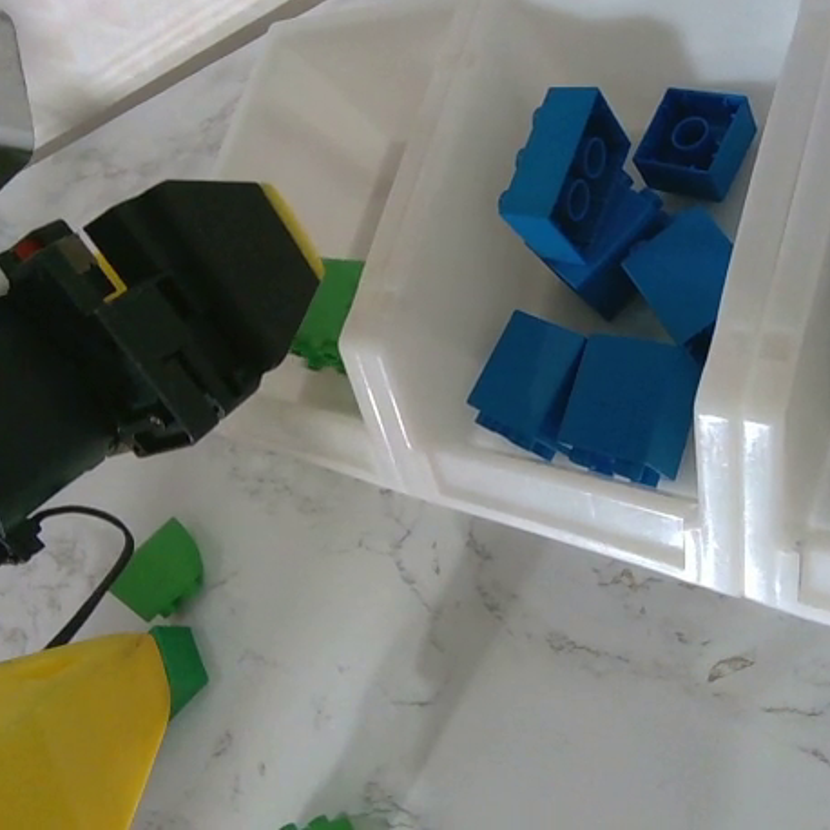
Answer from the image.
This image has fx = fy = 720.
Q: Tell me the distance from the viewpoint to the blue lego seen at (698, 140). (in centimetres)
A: 25.8cm
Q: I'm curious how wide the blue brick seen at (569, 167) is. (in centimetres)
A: 3.7cm
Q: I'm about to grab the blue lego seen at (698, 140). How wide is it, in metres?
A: 0.036m
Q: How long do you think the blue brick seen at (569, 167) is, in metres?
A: 0.054m
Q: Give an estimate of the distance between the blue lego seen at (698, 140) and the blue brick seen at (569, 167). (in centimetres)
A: 6.3cm
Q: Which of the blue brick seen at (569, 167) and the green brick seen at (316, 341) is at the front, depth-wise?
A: the blue brick
